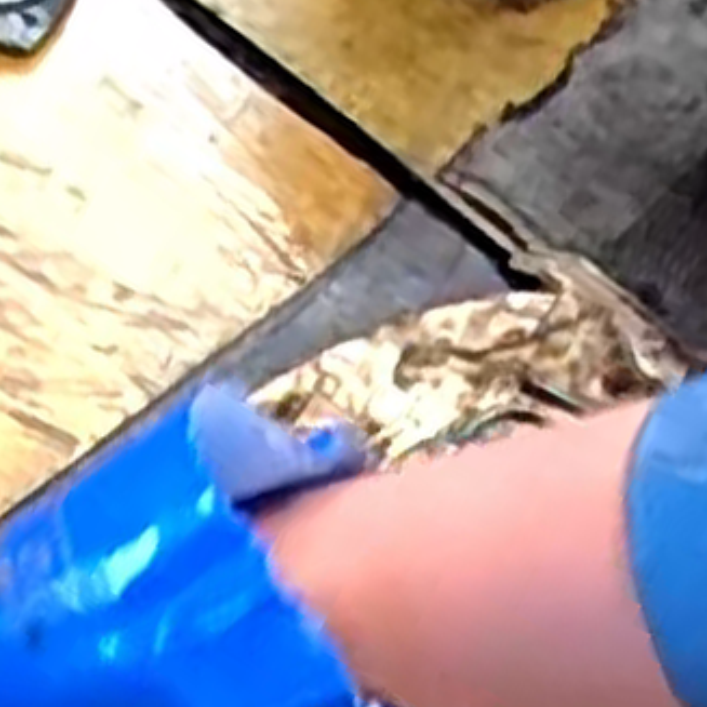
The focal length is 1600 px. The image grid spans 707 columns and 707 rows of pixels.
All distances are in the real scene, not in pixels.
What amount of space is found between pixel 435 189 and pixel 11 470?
30.0 cm

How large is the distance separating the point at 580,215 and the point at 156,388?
0.273m

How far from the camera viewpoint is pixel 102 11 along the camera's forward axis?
3.352 ft

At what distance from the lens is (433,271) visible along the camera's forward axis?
0.927 meters

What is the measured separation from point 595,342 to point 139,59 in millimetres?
337

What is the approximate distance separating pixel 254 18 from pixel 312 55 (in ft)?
0.166

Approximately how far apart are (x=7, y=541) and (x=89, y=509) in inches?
0.96

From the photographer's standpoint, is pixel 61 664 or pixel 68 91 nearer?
pixel 61 664

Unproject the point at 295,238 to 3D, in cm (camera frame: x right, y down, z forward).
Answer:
(-3.5, -6.6, 94.0)

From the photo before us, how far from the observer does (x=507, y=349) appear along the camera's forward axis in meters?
0.889

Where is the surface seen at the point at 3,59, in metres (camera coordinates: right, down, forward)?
(-0.219, -0.184, 0.998)

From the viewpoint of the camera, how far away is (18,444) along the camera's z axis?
847 millimetres

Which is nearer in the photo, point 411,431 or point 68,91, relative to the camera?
point 411,431

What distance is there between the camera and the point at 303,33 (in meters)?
1.007

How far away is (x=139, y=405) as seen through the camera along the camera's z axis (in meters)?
0.874

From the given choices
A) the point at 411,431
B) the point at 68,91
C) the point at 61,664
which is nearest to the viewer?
the point at 61,664

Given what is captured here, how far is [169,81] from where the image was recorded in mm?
1001

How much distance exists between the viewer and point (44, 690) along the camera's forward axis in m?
0.365

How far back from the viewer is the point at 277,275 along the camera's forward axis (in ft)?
3.038

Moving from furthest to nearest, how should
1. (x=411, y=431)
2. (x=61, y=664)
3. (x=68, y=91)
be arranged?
(x=68, y=91)
(x=411, y=431)
(x=61, y=664)

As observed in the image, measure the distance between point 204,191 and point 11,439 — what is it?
0.681 ft

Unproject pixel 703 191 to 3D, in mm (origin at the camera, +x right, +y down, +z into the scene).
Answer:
(196, -91, 944)
